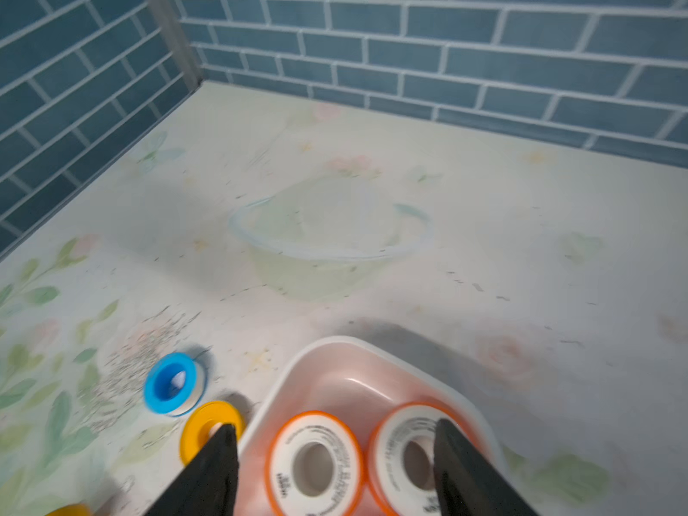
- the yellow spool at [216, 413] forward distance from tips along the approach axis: 123 mm
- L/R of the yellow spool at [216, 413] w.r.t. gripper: left
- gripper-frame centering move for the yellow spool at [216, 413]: 106 mm left, 147 mm down
